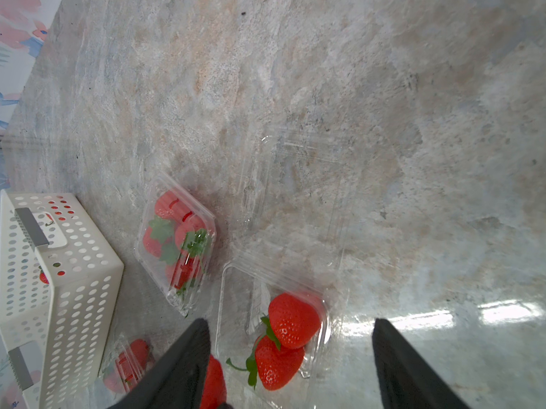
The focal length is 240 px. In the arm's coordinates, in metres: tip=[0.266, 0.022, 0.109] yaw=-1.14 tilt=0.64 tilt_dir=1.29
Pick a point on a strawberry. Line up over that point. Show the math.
Strawberry: pixel (294, 318)
Going straight down, the gripper lands at: (361, 258)
Offset right in the image ≈ -0.042 m
Offset up in the image ≈ -0.043 m
Image right, in the arm's axes = (cos(yaw), sin(yaw)) = (cos(-1.14), sin(-1.14)) = (0.418, -0.909)
Image up, in the arm's axes = (-sin(yaw), cos(yaw)) = (0.909, 0.418)
Move = offset right * image right + offset up * image up = -0.042 * (0.418, -0.909) + (-0.043) * (0.909, 0.418) = (-0.057, 0.020) m
Target = tip + move = (0.266, 0.022) + (-0.057, 0.020) = (0.209, 0.042) m
Length of the move = sqrt((-0.057)^2 + 0.020^2) = 0.060 m
Lined up already (within 0.02 m)? 0.060 >= 0.02, so no
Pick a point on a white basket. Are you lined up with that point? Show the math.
White basket: pixel (54, 318)
Going straight down, the gripper lands at: (361, 258)
Offset right in the image ≈ -0.364 m
Offset up in the image ≈ -0.112 m
Image right, in the arm's axes = (cos(yaw), sin(yaw)) = (cos(-1.14), sin(-1.14)) = (0.418, -0.909)
Image up, in the arm's axes = (-sin(yaw), cos(yaw)) = (0.909, 0.418)
Move = offset right * image right + offset up * image up = -0.364 * (0.418, -0.909) + (-0.112) * (0.909, 0.418) = (-0.254, 0.284) m
Target = tip + move = (0.266, 0.022) + (-0.254, 0.284) = (0.012, 0.306) m
Length of the move = sqrt((-0.254)^2 + 0.284^2) = 0.381 m
Lined up (within 0.02 m)? 0.381 >= 0.02, so no
